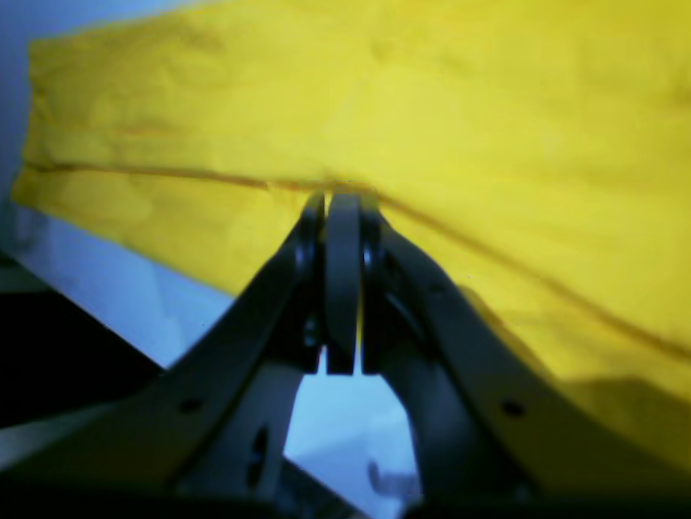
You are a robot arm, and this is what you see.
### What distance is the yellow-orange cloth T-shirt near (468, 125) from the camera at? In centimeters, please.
The yellow-orange cloth T-shirt near (468, 125) sits about 22 centimeters away.

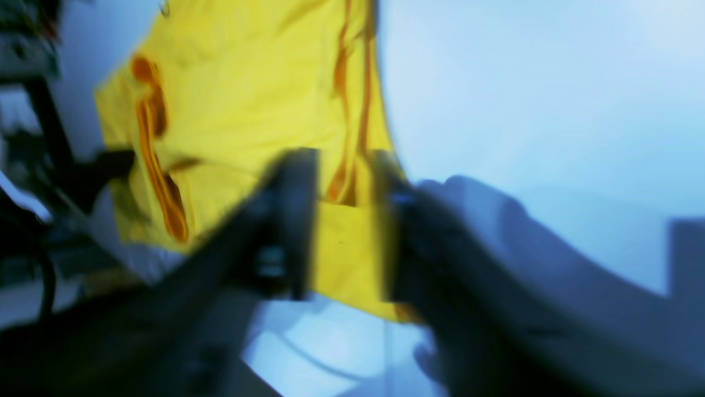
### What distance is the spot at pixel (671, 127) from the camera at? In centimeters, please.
The spot at pixel (671, 127) sits about 10 centimeters away.

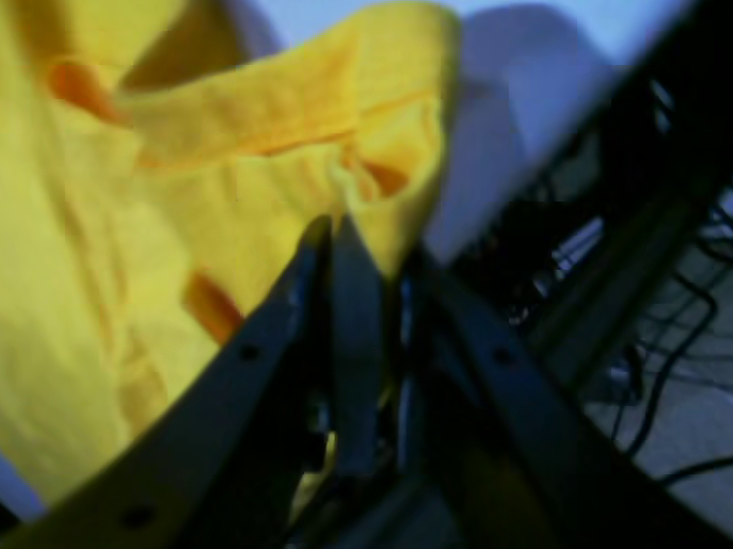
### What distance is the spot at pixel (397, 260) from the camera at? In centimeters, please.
The spot at pixel (397, 260) sits about 10 centimeters away.

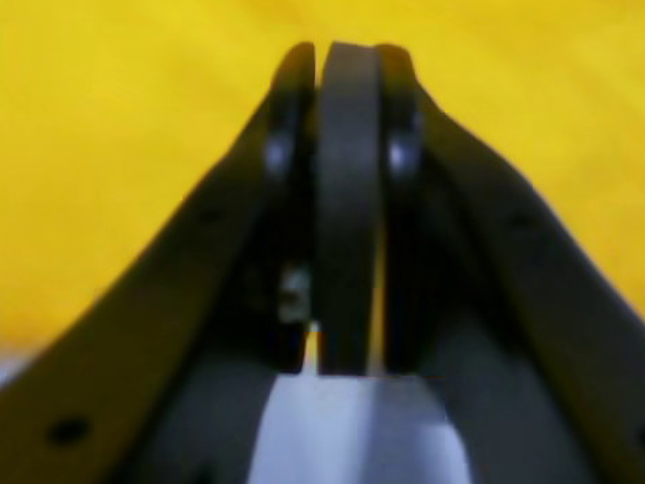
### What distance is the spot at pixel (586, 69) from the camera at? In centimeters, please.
The spot at pixel (586, 69) sits about 17 centimeters away.

